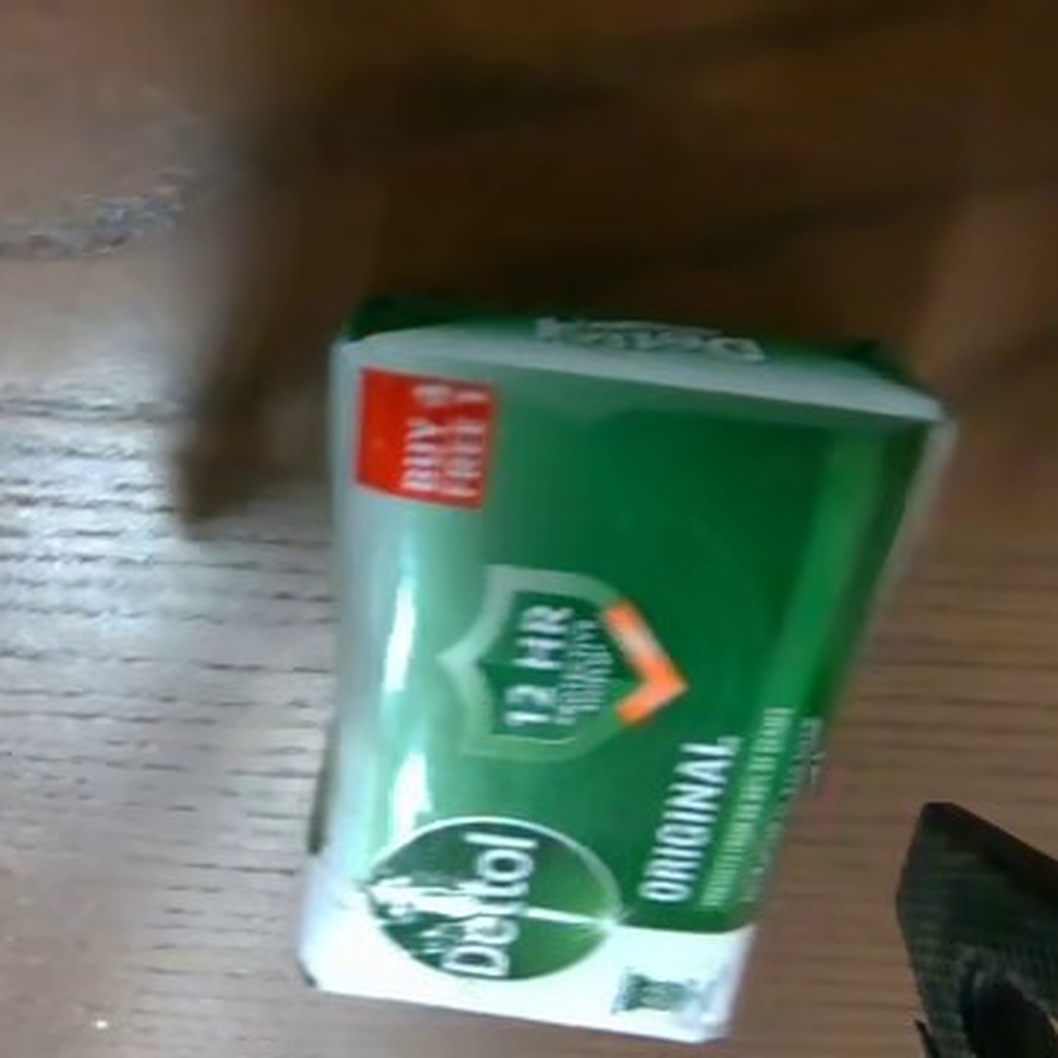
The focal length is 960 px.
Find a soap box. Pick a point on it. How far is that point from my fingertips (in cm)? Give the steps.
Where the fingertips would meet: at (424, 875), depth ≈ 9.5 cm
Soap box: at (612, 677), depth ≈ 9.2 cm
Ahead = object depth − fingertip depth = 9.2 − 9.5 = -0.3 cm
Right of the fingertips ≈ 1.8 cm
Down from the fingertips ≈ -2.0 cm
Distance = √(ahead² + right² + down²) = √((-0.3)² + 1.8² + (-2.0)²) = 2.7 cm
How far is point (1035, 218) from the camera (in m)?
0.10
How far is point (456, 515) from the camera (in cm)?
8.7
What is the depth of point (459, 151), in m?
0.10
